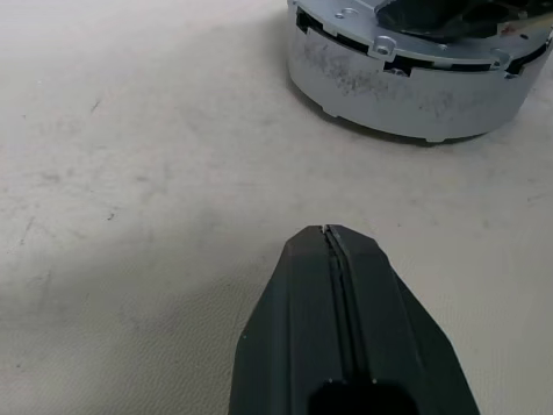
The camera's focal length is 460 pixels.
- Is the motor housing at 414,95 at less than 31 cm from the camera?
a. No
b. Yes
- b
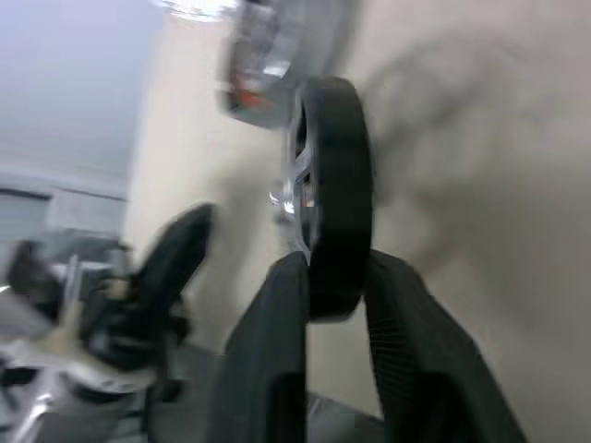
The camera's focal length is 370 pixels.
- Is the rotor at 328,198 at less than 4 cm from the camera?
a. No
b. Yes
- a
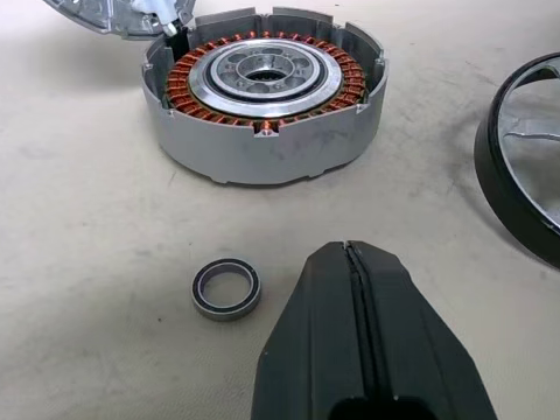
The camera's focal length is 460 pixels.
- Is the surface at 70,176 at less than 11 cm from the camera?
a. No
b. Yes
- a
